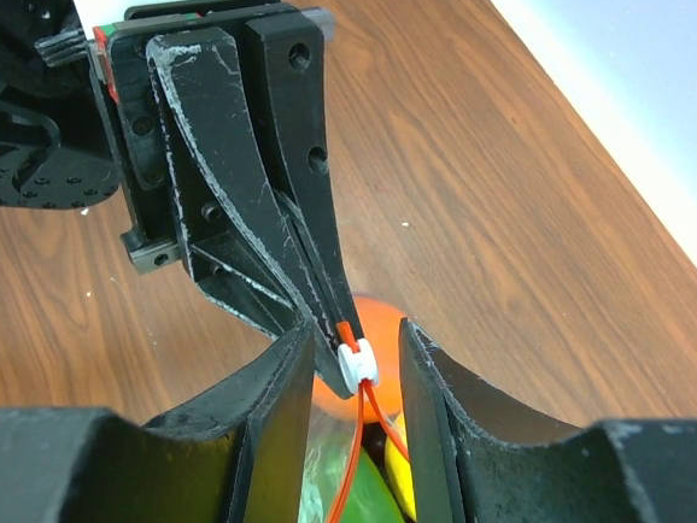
Given the spot at pixel (351, 37) and the spot at pixel (509, 405), return the one closer to the camera. Format: JSON
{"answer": "spot at pixel (509, 405)"}
What's nearer the camera in this picture, the spot at pixel (595, 246) or the spot at pixel (220, 303)? Format: JSON
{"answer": "spot at pixel (220, 303)"}
How far off is the spot at pixel (139, 388) from whoever took this picture? Give it in cm. Format: JSON
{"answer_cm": 42.4}
Camera-to-spot at pixel (199, 430) range? Give it in cm. Format: JSON
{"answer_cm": 6.4}
Distance of the spot at pixel (264, 234) from the lens? Give it in cm. Format: JSON
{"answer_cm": 15.1}
What is the Euclidean distance between the spot at pixel (220, 303) and the spot at pixel (351, 37)? Give it in cm. Format: JSON
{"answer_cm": 42.2}
Give the 3D distance separating the spot at pixel (199, 430) and the spot at pixel (509, 405). Give it in cm. Format: JSON
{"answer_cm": 5.0}
